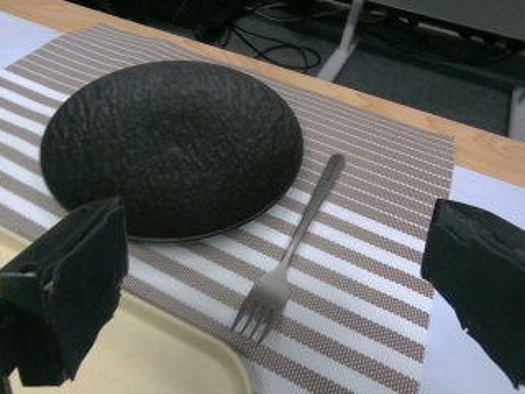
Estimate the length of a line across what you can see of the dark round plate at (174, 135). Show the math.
True size: about 20.2 cm
Opposite edges: (41, 151), (302, 151)
Size in pixels = 302 - 41 = 261 px
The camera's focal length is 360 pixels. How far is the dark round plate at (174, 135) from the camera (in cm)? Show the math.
Depth = focal length * true size / size in pixels = 360 * 20.2 / 261 = 27.9 cm
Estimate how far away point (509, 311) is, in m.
0.067
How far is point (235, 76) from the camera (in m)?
0.345
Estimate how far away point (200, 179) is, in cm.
28.0
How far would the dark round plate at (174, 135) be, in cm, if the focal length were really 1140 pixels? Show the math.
Depth = focal length * true size / size in pixels = 1140 * 20.2 / 261 = 88.2 cm
